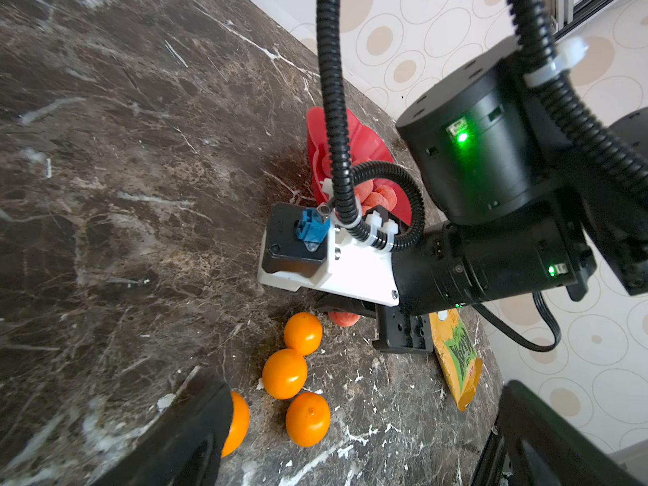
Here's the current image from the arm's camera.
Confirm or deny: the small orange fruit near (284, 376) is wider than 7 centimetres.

No

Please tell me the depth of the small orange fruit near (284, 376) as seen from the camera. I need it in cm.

About 19.9 centimetres

